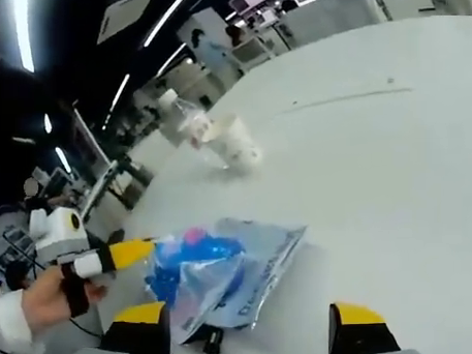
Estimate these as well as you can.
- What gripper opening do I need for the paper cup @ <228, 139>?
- 5.7 centimetres
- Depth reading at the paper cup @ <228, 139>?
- 29.9 centimetres
